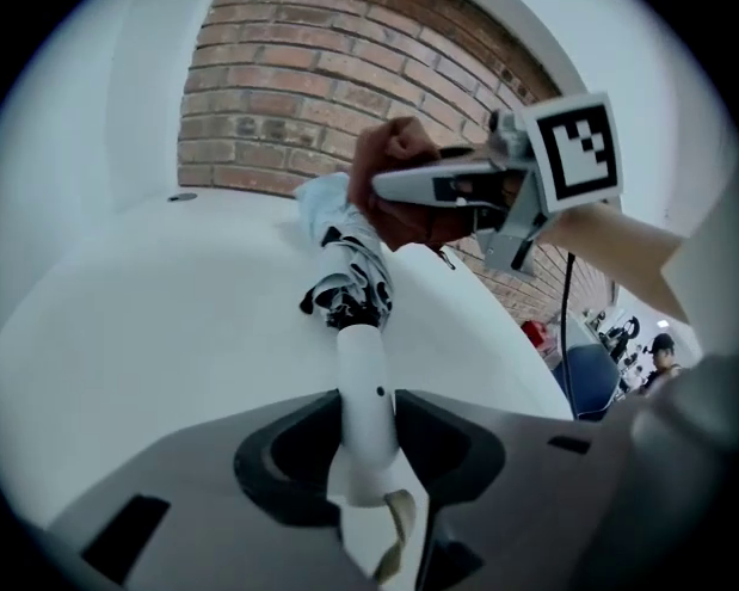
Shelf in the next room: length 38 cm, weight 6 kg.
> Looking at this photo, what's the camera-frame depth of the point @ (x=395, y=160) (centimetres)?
around 13.3 cm
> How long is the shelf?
The shelf is 38 cm long.
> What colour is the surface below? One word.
White
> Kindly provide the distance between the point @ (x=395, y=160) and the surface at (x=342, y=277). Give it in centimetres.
around 11.0 cm
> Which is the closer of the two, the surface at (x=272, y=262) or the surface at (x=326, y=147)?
the surface at (x=272, y=262)
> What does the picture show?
A gripper holds the white handle of a folded light-blue umbrella over a white surface, while a hand with another gripper device reaches toward the canopy.
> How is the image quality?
Slightly soft, with fisheye distortion and dark corners.
